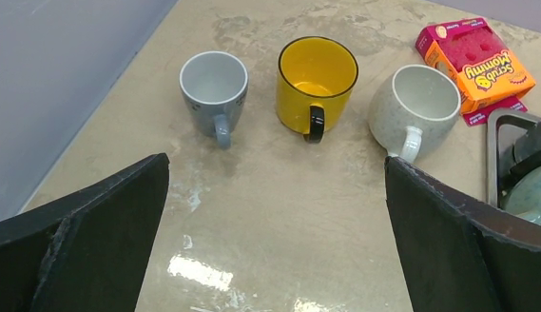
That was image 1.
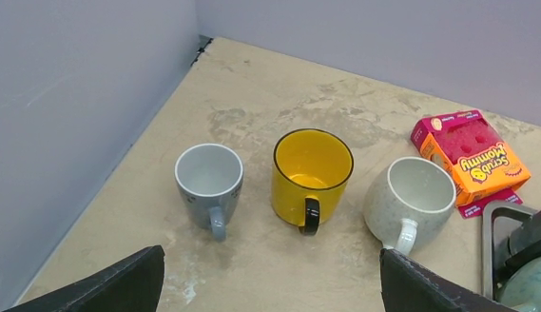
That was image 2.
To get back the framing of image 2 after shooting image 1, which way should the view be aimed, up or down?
up
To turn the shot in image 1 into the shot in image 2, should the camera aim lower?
no
